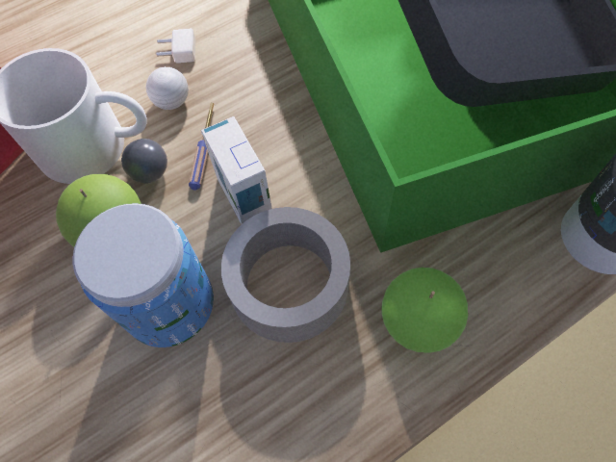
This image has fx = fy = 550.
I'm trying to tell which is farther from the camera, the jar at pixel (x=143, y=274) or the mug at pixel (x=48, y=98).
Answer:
The mug
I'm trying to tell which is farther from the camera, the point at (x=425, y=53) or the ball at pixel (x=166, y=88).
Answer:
The ball at pixel (x=166, y=88)
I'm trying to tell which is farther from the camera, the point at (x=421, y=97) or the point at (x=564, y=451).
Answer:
The point at (x=564, y=451)
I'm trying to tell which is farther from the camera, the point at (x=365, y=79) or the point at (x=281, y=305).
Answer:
The point at (x=365, y=79)
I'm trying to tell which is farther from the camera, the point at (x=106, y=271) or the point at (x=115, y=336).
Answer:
The point at (x=115, y=336)
